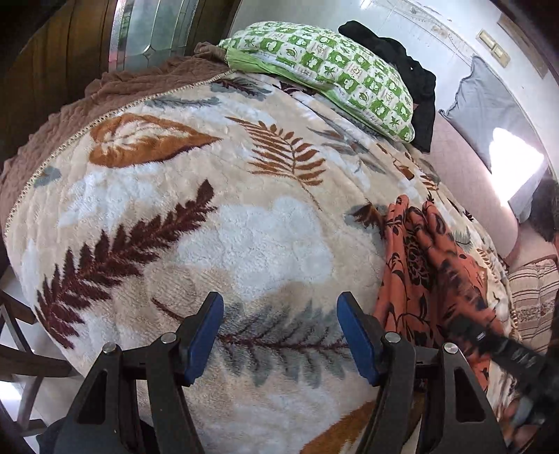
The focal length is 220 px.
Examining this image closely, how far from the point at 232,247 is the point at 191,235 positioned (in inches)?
1.34

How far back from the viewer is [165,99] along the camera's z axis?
0.812 feet

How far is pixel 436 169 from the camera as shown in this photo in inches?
19.93

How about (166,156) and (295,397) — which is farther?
(166,156)

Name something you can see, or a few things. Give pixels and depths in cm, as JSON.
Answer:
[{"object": "green-and-white checked pillow", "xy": [325, 66], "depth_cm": 34.4}, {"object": "plush leaf-patterned blanket", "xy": [195, 224], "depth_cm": 16.5}]

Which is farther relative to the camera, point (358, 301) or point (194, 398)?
point (358, 301)

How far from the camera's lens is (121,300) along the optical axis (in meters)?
0.12

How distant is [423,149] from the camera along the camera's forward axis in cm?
48.7

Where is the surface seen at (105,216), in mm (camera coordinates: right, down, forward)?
(-145, -20, 136)

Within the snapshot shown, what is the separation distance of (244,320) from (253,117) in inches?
11.71

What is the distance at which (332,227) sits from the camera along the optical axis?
0.714ft

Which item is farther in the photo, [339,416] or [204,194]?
[204,194]

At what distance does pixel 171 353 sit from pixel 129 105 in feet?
1.09

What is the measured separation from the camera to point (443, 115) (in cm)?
51.3

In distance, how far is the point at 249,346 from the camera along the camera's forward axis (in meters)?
0.13

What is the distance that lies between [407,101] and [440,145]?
0.22m

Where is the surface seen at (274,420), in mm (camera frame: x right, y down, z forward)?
(-3, 129, 113)

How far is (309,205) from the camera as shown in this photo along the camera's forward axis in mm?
206
